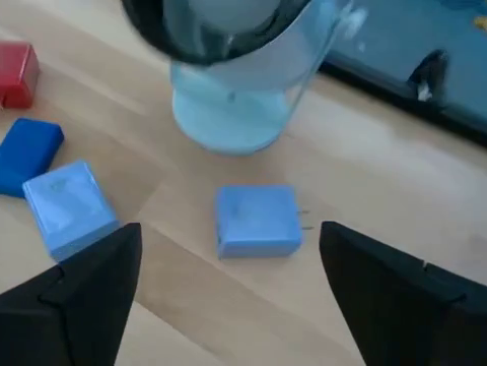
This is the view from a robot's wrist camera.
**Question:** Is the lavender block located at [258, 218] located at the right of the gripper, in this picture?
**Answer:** Yes

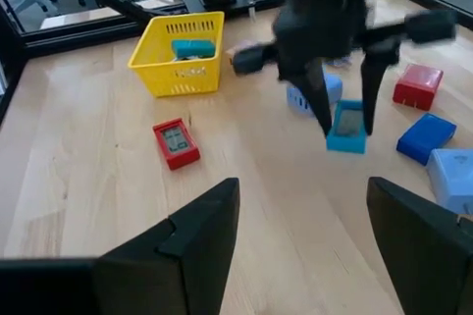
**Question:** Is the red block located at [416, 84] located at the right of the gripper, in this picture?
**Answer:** Yes

